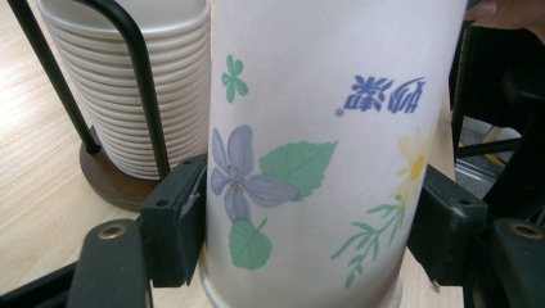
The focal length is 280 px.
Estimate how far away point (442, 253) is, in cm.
6.3
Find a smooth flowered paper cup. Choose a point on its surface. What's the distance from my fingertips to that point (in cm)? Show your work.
Where the fingertips would meet: at (296, 172), depth ≈ 11.4 cm
Smooth flowered paper cup: at (329, 68), depth ≈ 4.3 cm
Ahead = object depth − fingertip depth = 4.3 − 11.4 = -7.1 cm
Right of the fingertips ≈ -0.1 cm
Down from the fingertips ≈ -2.1 cm
Distance = √(ahead² + right² + down²) = √((-7.1)² + (-0.1)² + (-2.1)²) = 7.4 cm
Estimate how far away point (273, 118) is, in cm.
4.8
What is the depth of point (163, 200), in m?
0.064
